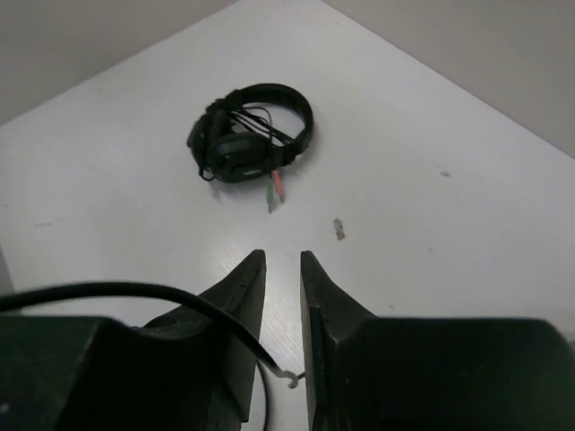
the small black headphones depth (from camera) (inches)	17.8
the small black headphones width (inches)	7.1
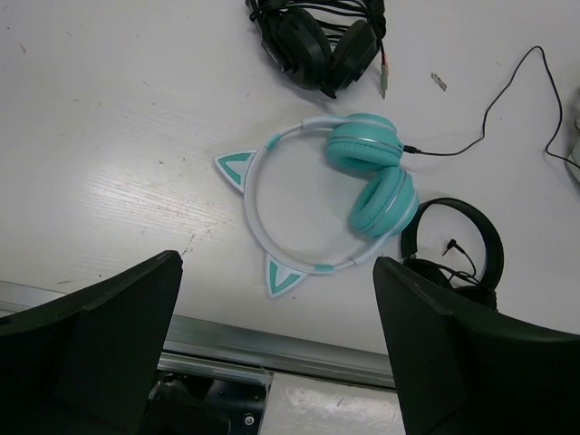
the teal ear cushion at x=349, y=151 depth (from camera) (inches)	15.7
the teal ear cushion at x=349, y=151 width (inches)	3.2
